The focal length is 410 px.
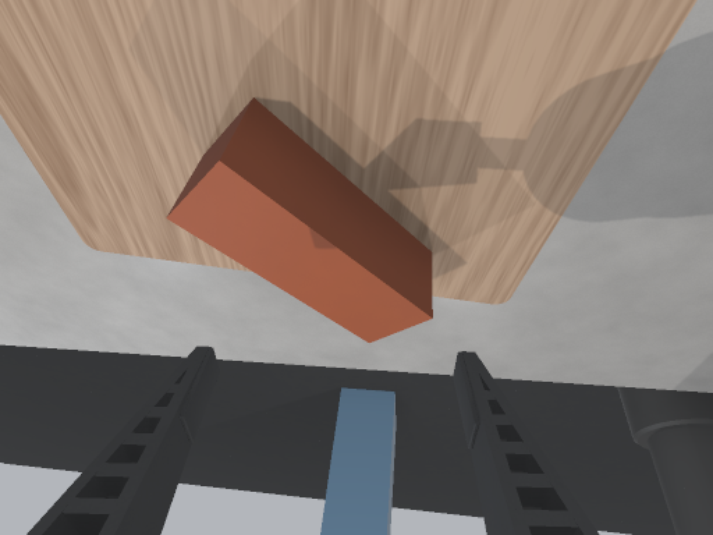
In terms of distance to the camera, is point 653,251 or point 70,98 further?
point 653,251

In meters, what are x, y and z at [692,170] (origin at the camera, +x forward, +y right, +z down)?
(0.201, 0.164, -0.047)

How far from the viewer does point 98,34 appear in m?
0.182

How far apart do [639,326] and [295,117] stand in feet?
0.926

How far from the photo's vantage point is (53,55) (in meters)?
0.192

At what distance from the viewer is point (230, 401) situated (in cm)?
232.6

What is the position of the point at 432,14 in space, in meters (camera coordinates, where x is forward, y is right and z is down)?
(0.161, 0.030, -0.099)

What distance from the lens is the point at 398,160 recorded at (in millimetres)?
215

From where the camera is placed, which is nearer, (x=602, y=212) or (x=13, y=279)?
(x=602, y=212)

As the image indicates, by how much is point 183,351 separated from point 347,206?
0.964 ft

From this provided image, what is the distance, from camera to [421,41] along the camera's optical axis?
16.9cm

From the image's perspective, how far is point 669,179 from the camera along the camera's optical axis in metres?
0.206

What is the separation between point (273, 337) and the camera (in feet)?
1.240

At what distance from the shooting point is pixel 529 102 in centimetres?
18.4

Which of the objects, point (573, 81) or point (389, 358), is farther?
point (389, 358)

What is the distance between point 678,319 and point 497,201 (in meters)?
0.177

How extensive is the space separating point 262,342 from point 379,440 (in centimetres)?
160.3
